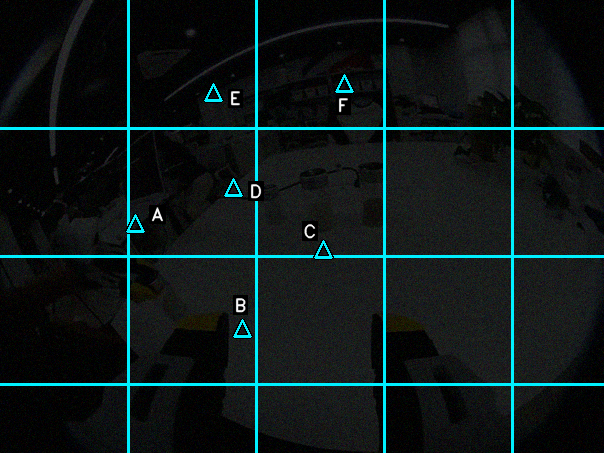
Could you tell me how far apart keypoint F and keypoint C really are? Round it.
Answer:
~502 cm
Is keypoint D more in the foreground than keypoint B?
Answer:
no
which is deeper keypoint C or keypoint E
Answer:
keypoint E
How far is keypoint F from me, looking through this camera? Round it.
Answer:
~383 cm
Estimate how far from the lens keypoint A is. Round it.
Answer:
~46 cm
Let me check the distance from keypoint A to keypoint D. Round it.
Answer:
~46 cm
